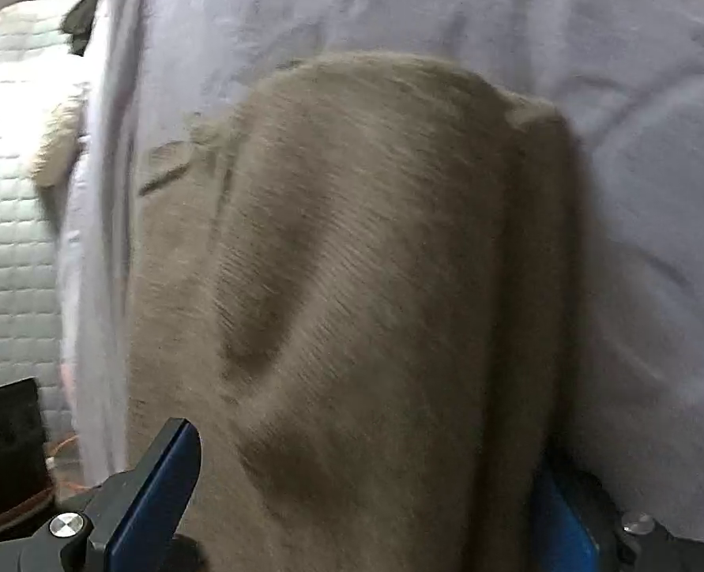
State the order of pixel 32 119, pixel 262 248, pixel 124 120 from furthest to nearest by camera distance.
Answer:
pixel 32 119 → pixel 124 120 → pixel 262 248

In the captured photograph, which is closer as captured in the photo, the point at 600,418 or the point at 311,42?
the point at 600,418

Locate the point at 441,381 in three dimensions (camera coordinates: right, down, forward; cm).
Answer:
(1.6, 1.7, 8.3)

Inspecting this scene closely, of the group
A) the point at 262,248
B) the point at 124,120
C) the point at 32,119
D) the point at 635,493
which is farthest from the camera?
the point at 32,119

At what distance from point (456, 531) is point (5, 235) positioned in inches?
61.11

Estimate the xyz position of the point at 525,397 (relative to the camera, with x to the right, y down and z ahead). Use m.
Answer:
(0.033, 0.021, 0.087)

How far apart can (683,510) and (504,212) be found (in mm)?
65

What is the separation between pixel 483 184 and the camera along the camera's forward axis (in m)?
0.084

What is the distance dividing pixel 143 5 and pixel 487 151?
64.1cm

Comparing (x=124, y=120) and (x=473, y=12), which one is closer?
(x=473, y=12)

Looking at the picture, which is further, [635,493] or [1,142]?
[1,142]

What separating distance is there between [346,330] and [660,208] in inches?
2.45

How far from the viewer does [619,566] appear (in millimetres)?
62

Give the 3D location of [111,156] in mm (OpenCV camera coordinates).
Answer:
(-279, -153, 502)

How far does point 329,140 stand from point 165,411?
0.142 m

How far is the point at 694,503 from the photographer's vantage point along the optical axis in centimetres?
6.2

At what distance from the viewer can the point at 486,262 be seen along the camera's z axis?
0.086 metres

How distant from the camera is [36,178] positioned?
1.125 metres

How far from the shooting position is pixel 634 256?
75mm

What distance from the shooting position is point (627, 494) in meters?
0.075

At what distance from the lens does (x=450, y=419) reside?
0.084 metres

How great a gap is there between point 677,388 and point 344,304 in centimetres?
6.4

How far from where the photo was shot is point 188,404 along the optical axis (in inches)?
7.01
